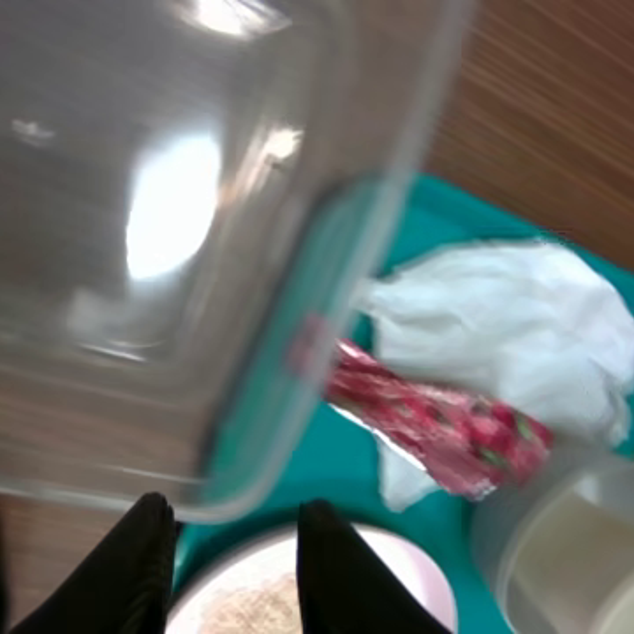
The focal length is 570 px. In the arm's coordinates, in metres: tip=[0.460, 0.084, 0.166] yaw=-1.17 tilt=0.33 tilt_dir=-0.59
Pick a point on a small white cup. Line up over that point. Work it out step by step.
Small white cup: at (606, 578)
Spot straight below the gripper: (127, 292)
Error right in the image ≈ 0.209 m
Error up in the image ≈ -0.130 m
Image right, in the arm's axes = (cos(yaw), sin(yaw)) = (cos(-1.17), sin(-1.17)) = (0.390, -0.921)
Image up, in the arm's axes = (-sin(yaw), cos(yaw)) = (0.921, 0.390)
Move = error right × image right + error up × image up = 0.209 × (0.390, -0.921) + (-0.130) × (0.921, 0.390) = (-0.038, -0.243) m
Goal = tip + move = (0.460, 0.084) + (-0.038, -0.243) = (0.422, -0.159) m
Length of the move = √((-0.038)² + (-0.243)²) = 0.246 m
Lined up already (within 0.02 m)? 0.246 ≥ 0.02, so no
